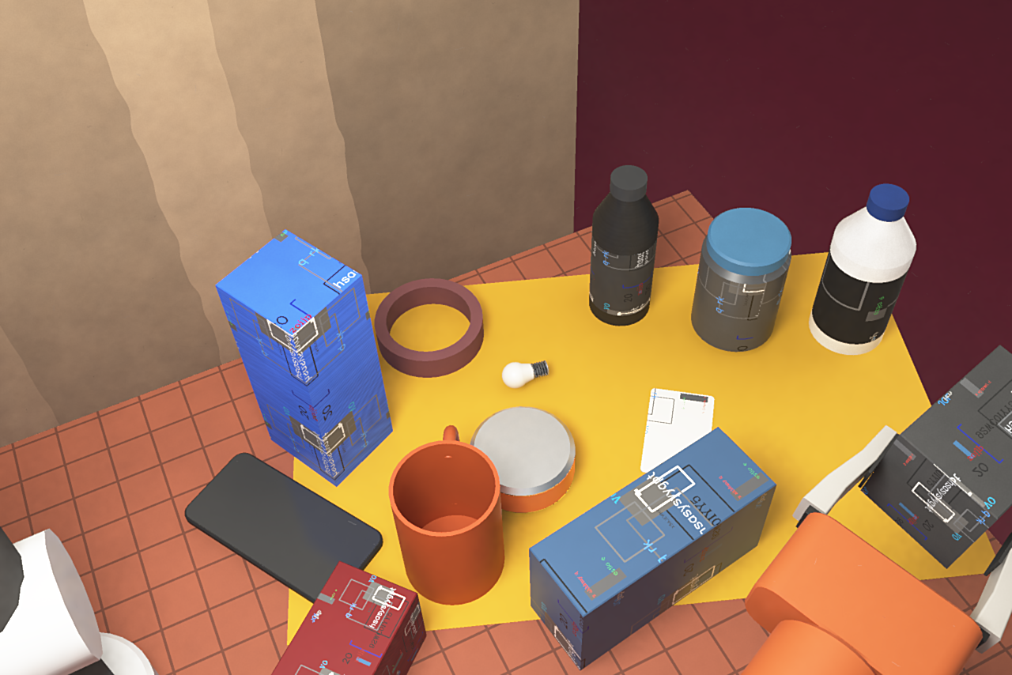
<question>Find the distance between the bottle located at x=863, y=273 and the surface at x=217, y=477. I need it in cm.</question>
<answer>55.2</answer>
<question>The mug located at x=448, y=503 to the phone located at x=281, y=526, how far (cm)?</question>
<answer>13.5</answer>
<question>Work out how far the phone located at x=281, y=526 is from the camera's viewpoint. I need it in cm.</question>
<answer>84.0</answer>
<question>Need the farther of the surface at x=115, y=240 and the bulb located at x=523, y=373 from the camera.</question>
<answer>surface at x=115, y=240</answer>
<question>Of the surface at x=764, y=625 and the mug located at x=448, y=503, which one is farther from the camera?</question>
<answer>mug located at x=448, y=503</answer>
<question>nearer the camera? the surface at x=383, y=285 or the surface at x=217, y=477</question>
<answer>surface at x=217, y=477</answer>
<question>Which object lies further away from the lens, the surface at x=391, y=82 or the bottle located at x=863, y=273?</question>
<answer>surface at x=391, y=82</answer>
